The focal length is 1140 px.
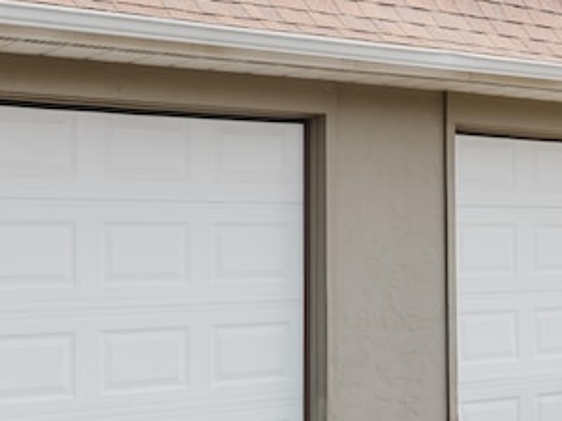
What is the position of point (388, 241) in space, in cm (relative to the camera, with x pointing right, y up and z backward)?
(63, -18, -683)

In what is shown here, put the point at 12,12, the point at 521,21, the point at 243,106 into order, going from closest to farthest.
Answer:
the point at 12,12 < the point at 243,106 < the point at 521,21

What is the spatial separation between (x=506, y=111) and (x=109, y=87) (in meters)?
2.84

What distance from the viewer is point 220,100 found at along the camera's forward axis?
6.13 metres

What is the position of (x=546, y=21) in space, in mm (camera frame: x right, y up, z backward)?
(1745, 1249, -7671)

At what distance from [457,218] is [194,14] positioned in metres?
2.34

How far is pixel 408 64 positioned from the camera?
631 cm

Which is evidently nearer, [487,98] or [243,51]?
[243,51]

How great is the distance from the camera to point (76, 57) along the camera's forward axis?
551cm

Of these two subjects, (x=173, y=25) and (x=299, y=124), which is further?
(x=299, y=124)

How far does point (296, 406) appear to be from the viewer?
659 cm

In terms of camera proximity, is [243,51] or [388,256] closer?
[243,51]

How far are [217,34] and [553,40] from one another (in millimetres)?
2908

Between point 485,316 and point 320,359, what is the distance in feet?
4.56

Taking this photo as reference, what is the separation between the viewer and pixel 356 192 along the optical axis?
6.69 meters

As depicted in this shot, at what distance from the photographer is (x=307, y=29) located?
6219mm

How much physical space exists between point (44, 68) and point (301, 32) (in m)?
1.42

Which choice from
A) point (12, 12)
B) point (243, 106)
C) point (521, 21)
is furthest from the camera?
point (521, 21)

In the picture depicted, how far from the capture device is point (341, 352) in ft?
21.6

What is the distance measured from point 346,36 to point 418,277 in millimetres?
1569

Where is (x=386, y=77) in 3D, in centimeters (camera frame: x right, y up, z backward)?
(59, 75, -651)

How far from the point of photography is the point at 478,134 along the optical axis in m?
7.39

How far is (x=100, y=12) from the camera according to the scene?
17.1 ft
